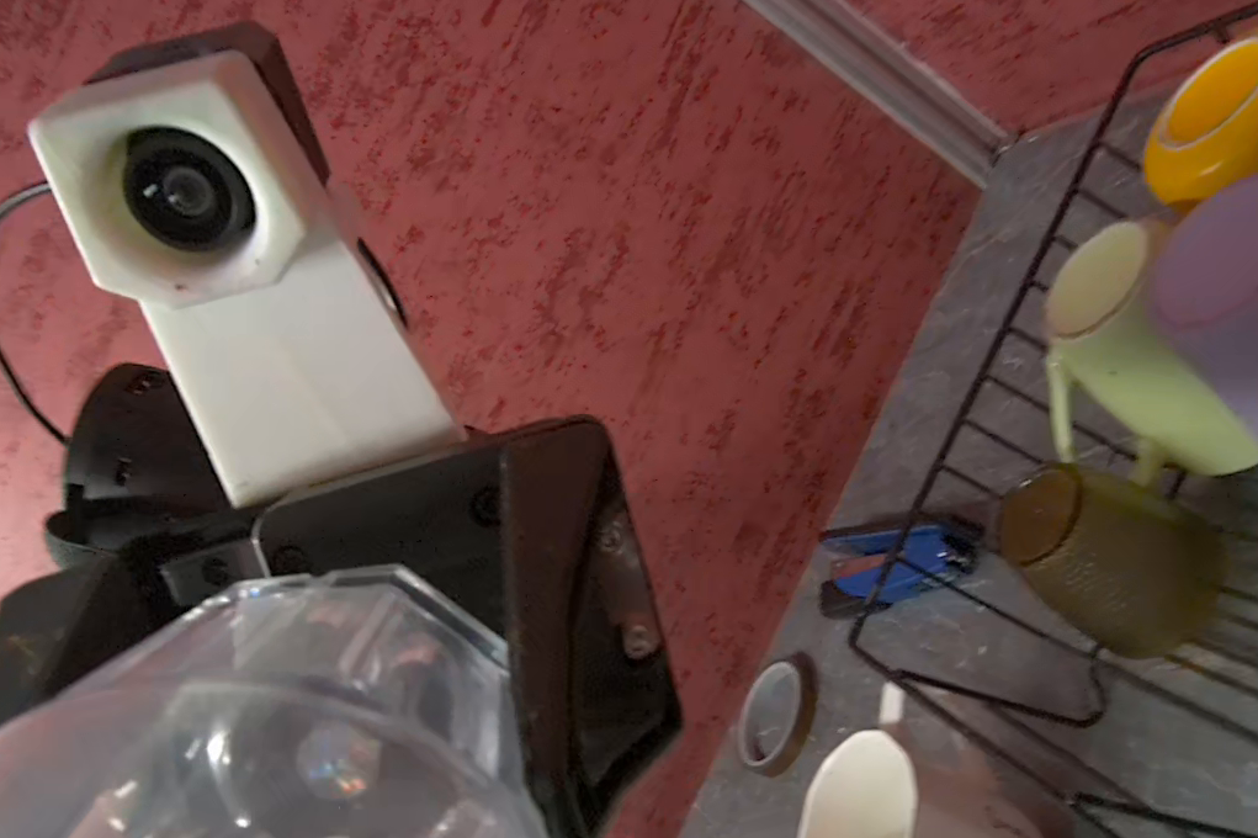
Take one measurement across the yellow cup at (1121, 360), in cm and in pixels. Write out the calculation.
Real size ≈ 10.2 cm
Edges: (1073, 254), (1167, 459)
Size in the image = sqrt((1167 - 1073)^2 + (459 - 254)^2) = 226 px
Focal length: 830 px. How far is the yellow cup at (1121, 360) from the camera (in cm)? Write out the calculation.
Depth = focal length * real size / size in the image = 830 * 10.2 / 226 = 37.5 cm
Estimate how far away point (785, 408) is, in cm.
80.4
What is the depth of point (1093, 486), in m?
0.363
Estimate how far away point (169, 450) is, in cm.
22.9
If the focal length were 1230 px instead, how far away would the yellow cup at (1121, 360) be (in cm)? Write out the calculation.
Depth = focal length * real size / size in the image = 1230 * 10.2 / 226 = 55.5 cm
